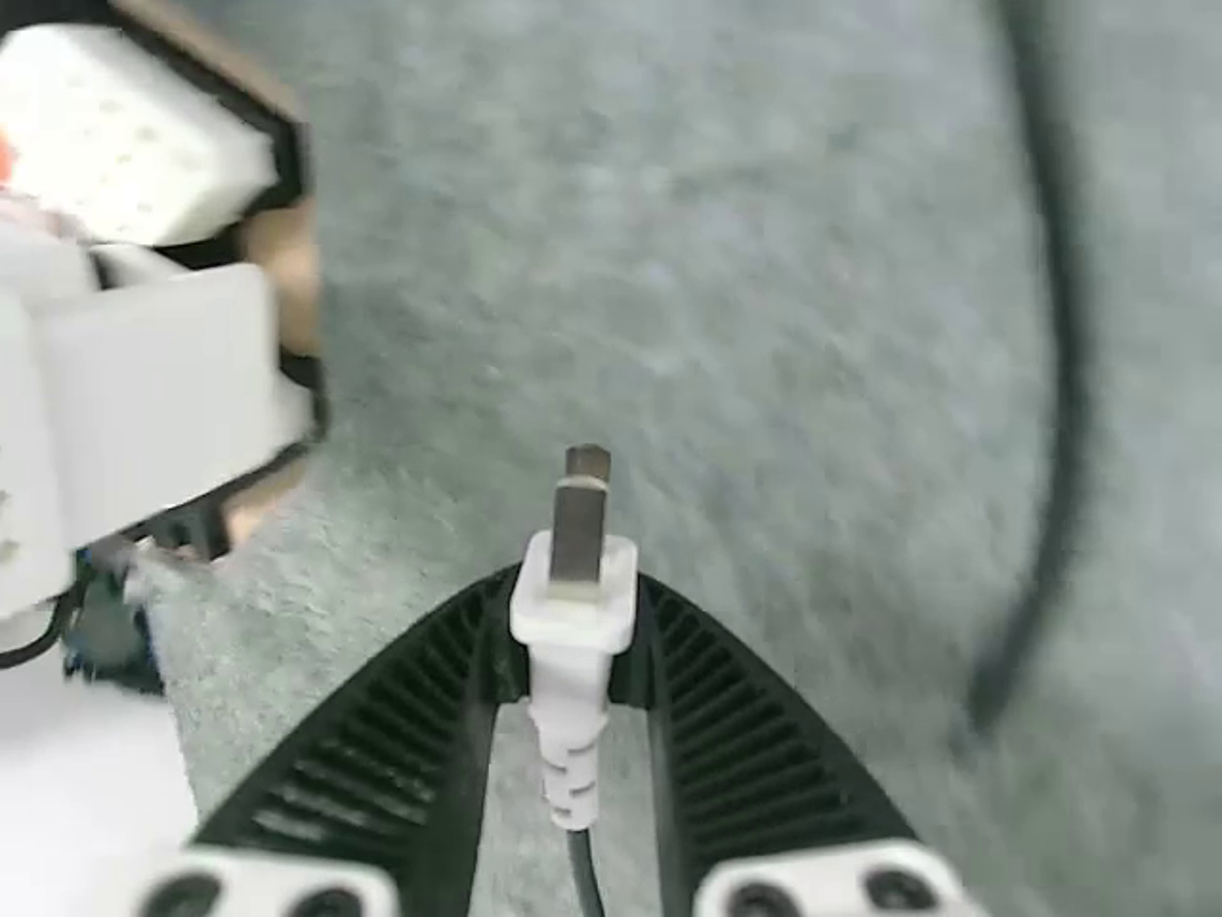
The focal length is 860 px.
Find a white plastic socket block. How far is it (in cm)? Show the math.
Pixel: (128, 151)
Opposite edges: (66, 213), (167, 70)
Span in pixels = sqrt((167 - 66)**2 + (213 - 70)**2) = 175 px
Real span ~ 4.0 cm
Depth = focal length * real span / span in pixels = 860 * 4.0 / 175 = 19.7 cm
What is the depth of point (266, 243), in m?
0.195
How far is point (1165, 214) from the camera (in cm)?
12.5
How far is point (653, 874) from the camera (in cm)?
21.0
